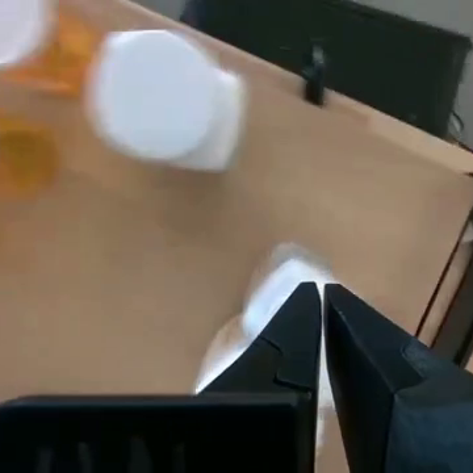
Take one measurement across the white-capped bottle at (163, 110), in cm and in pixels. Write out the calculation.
Actual size ≈ 4.5 cm
Edge pixels: (155, 161), (177, 35)
Size in the image = √((177 − 155)² + (161 − 35)²) = 128 px
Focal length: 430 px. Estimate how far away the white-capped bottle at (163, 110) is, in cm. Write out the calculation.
Distance = focal length × actual size ÷ size in the image = 430 × 4.5 ÷ 128 = 15.1 cm
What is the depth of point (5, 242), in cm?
21.5
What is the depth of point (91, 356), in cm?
22.4
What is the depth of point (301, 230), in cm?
22.6
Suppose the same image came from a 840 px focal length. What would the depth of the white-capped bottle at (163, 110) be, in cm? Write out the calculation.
Distance = focal length × actual size ÷ size in the image = 840 × 4.5 ÷ 128 = 29.5 cm
